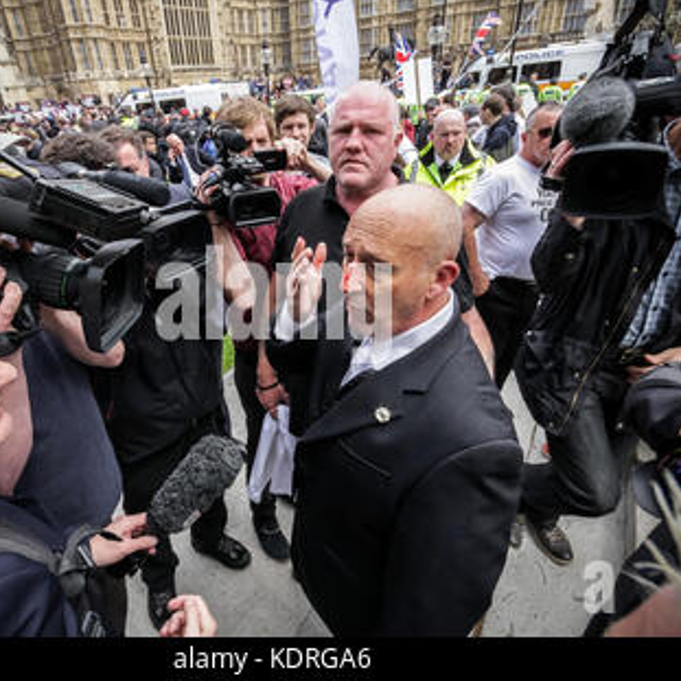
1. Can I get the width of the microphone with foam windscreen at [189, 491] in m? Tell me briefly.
I'd say 0.085 m.
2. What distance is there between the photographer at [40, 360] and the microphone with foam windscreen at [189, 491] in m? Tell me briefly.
Roughly 0.360 m in a straight line.
